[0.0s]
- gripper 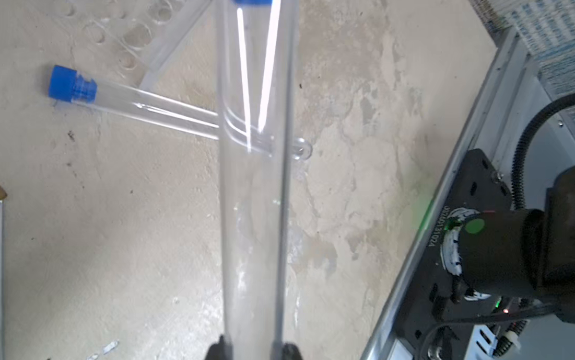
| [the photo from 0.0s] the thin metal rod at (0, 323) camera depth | 5.7 in |
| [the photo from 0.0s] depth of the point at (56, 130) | 6.6 in |
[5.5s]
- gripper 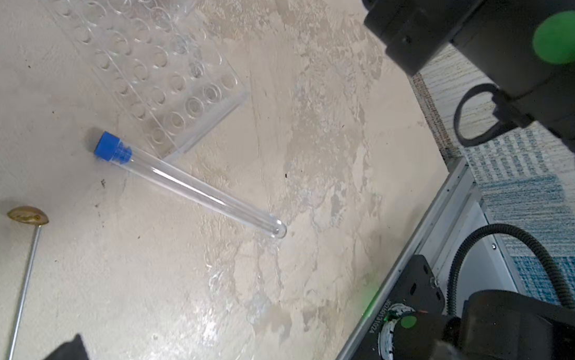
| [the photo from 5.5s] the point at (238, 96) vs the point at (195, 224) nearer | the point at (195, 224) |
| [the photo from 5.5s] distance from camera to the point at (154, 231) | 9.2 in |
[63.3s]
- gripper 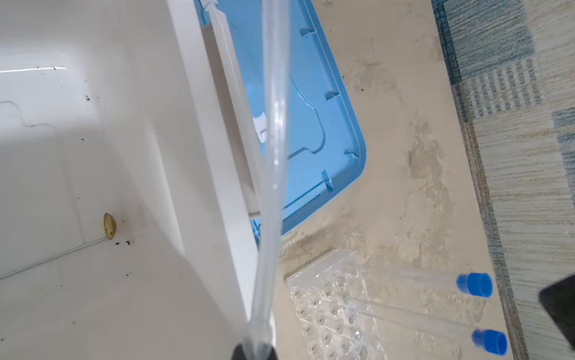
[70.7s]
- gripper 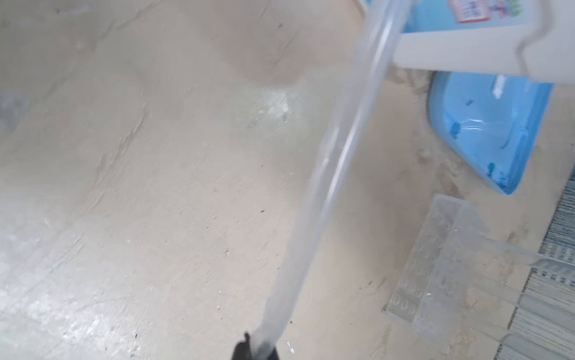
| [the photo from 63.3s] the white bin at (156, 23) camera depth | 6.2 in |
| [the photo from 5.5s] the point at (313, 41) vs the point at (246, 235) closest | the point at (246, 235) |
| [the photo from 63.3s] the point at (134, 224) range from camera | 11.3 in |
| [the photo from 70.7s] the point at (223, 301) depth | 9.6 in |
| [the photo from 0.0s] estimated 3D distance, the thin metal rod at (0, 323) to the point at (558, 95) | 24.9 in |
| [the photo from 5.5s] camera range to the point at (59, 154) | 8.0 in |
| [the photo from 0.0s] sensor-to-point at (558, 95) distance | 19.9 in |
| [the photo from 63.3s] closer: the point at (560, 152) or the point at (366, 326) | the point at (366, 326) |
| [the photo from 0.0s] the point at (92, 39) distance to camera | 7.2 in |
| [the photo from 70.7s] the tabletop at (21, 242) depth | 6.3 in |
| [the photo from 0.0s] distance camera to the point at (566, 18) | 17.3 in |
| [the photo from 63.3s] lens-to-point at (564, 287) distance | 4.7 in |
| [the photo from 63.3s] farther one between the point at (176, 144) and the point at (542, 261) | the point at (542, 261) |
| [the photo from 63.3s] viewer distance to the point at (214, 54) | 6.2 in |
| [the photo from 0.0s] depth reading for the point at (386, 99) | 12.3 in |
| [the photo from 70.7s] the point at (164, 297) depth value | 8.4 in |
